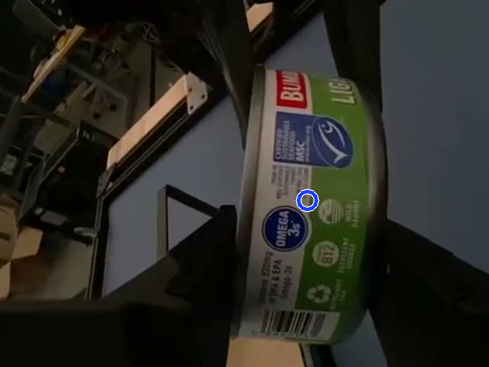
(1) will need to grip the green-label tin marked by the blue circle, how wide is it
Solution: 3.6 cm
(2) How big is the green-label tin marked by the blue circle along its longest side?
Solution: 7.3 cm
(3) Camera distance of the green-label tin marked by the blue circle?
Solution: 9.0 cm
